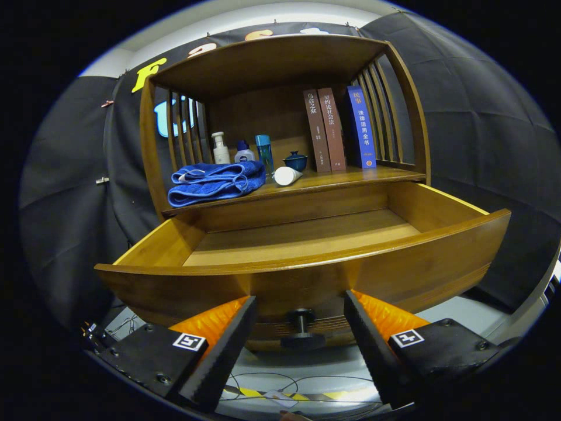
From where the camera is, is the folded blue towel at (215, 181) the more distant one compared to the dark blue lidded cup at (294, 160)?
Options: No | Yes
No
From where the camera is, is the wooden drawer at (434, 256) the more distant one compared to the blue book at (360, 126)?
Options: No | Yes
No
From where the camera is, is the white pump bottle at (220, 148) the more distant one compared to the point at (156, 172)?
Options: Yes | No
Yes
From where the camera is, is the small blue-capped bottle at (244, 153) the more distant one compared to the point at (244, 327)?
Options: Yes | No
Yes
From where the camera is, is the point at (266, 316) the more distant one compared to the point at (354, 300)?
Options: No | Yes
Yes
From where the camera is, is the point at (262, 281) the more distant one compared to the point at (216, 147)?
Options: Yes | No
No
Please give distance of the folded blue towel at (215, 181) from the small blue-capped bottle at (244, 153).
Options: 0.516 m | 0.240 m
0.240 m
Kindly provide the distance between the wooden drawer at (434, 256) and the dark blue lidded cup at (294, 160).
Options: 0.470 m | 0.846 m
0.470 m
